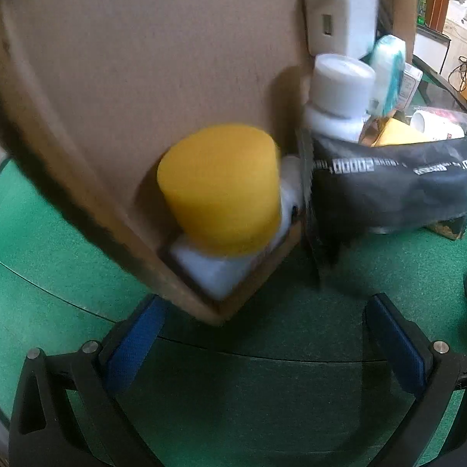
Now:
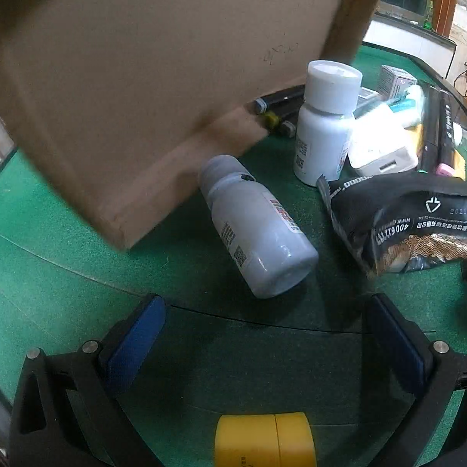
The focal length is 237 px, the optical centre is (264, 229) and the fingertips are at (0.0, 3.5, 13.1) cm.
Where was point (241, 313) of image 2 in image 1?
[236, 346]
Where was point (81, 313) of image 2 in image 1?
[74, 343]
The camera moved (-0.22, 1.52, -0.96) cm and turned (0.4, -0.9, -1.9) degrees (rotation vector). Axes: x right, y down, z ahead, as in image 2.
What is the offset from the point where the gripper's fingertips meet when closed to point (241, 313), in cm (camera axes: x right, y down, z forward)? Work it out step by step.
Same point in image 1: (236, 346)
Lens distortion: too large to triangulate
Depth ≈ 11.5 cm
Right of the camera ≈ -1.2 cm
Down from the camera ≈ 4.3 cm
From the fingertips = (right, down, depth) - fingertips = (-1.2, 4.3, 11.5) - (0.0, 3.5, 13.1) = (-1.2, 0.8, -1.6) cm
Would the fingertips close on that exact spot? yes
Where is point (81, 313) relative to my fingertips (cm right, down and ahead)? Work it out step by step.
Same point in image 1: (74, 343)
Lens distortion: too large to triangulate
Depth ≈ 11.2 cm
Right of the camera ≈ -11.9 cm
Down from the camera ≈ 5.5 cm
From the fingertips = (right, down, depth) - fingertips = (-11.9, 5.5, 11.2) - (0.0, 3.5, 13.1) = (-11.9, 2.0, -1.9) cm
Would the fingertips close on that exact spot? no
